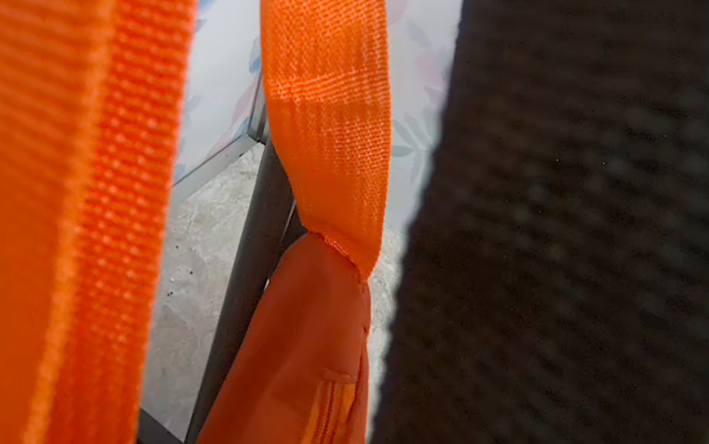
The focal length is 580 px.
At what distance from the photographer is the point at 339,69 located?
16.1 centimetres

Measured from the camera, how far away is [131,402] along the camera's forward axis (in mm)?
67

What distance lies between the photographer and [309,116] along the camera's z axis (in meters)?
0.17

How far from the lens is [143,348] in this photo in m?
0.07

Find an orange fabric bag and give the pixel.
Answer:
(279, 367)

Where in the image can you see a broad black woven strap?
(598, 188)

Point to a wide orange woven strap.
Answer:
(35,101)

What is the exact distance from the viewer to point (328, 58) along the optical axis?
0.16 meters
